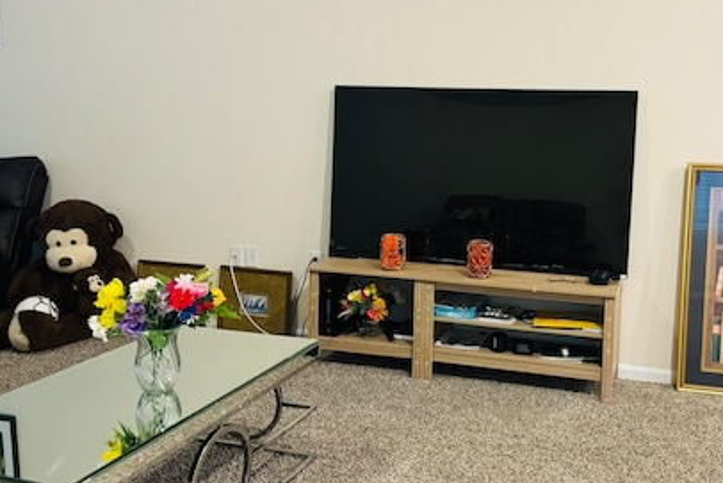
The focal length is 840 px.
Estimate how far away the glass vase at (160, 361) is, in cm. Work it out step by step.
Opposite edges: (157, 331), (157, 392)
Physical size ≈ 17.7 cm
Size in the image = 392 - 331 = 61 px
Distance = focal length · physical size / size in the image = 840 · 17.7 / 61 = 243.7 cm
